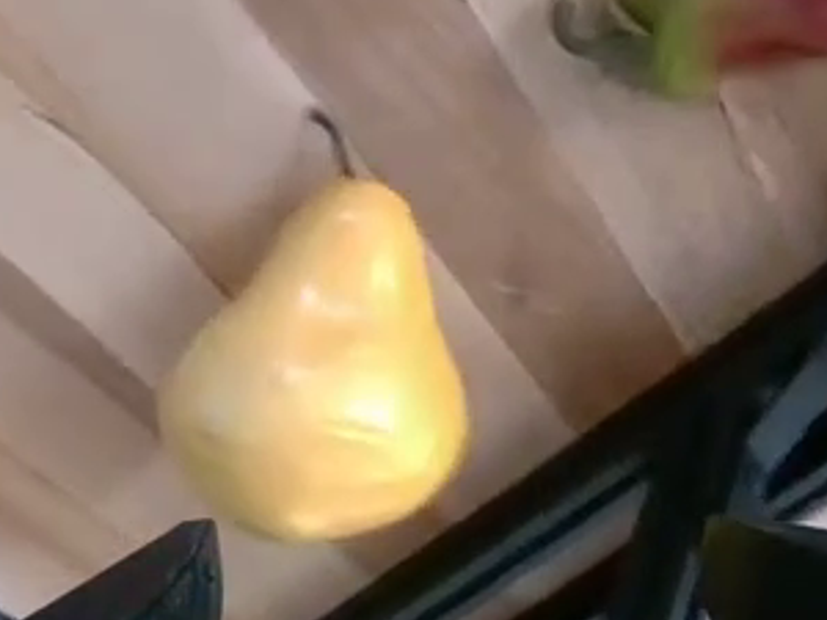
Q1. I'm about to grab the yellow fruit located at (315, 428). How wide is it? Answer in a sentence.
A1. The yellow fruit located at (315, 428) has a width of 7.1 centimetres.

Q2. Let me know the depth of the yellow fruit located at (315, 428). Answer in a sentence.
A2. Seen from the camera, the yellow fruit located at (315, 428) lies at a depth of 21.3 centimetres.

